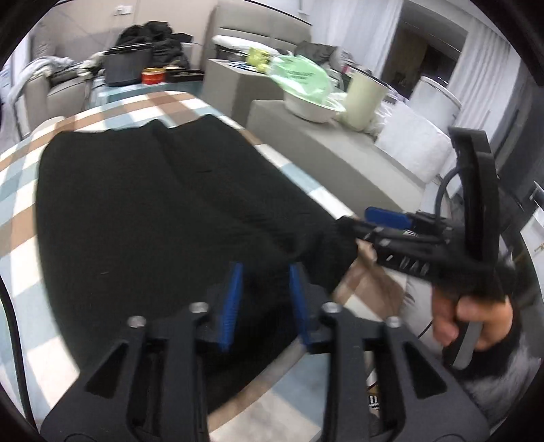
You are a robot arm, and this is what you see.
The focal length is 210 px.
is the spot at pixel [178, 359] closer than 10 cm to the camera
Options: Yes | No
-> Yes
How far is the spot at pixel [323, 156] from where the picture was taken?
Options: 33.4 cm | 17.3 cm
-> 33.4 cm
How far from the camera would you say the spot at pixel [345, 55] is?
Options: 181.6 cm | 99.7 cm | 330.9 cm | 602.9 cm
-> 181.6 cm
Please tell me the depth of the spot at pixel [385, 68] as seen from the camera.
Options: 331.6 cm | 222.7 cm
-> 222.7 cm
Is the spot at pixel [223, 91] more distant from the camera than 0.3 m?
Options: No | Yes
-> Yes
